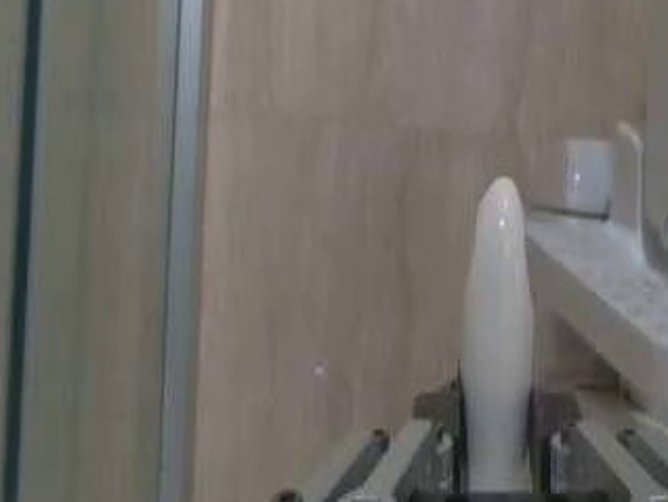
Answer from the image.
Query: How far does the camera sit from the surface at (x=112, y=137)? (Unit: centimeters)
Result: About 67.6 centimeters
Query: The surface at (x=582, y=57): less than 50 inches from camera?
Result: Yes
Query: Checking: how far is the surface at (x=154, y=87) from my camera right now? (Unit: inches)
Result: About 29.6 inches
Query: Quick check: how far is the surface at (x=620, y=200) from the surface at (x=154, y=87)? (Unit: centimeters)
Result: About 48.2 centimeters
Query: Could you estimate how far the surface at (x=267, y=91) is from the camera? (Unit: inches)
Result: About 31.9 inches
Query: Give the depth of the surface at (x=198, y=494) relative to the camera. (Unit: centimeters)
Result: About 80.3 centimeters
